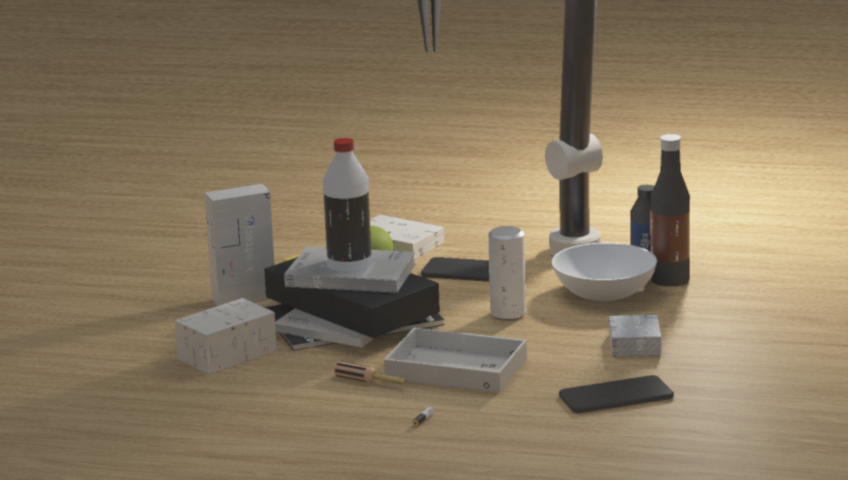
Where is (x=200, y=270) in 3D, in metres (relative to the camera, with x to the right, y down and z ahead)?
(-0.356, 0.049, 3.695)

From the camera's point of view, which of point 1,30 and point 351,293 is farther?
point 1,30

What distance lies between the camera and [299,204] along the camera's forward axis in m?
3.977

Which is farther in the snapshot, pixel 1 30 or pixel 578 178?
pixel 1 30

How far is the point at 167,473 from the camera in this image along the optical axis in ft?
9.861

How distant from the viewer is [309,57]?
4.846 meters

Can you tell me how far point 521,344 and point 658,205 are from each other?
375 mm

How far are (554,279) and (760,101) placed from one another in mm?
1003

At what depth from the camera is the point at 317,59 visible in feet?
15.844

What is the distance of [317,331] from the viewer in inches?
133.13

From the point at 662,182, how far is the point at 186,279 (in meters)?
0.766

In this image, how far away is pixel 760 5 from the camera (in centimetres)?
511.4

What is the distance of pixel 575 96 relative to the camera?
11.764 feet

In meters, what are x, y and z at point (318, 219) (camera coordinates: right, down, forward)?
(-0.178, -0.035, 3.902)

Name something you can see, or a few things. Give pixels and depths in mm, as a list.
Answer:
- book [367,279]: 3387 mm
- tray [456,359]: 3315 mm

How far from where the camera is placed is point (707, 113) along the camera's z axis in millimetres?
4383

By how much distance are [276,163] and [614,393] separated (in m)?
1.199

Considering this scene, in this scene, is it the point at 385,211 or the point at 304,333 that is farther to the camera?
the point at 385,211
